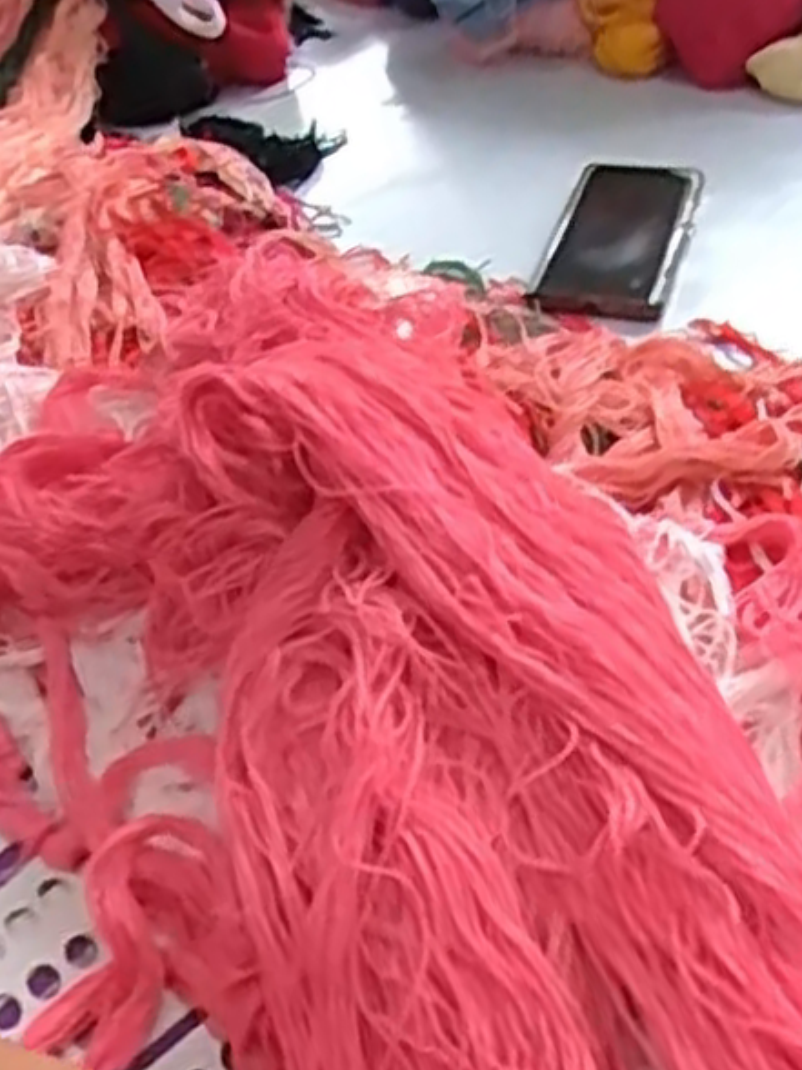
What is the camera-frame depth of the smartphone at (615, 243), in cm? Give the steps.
Edge pixels: (643, 165), (590, 316)
True size parallel to the image plane ≈ 9.3 cm
Apparent size = sqrt((643 - 590)^2 + (316 - 165)^2) = 160 px
Focal length ≈ 1280 px
Depth = focal length * true size / apparent size = 1280 * 9.3 / 160 = 74.4 cm
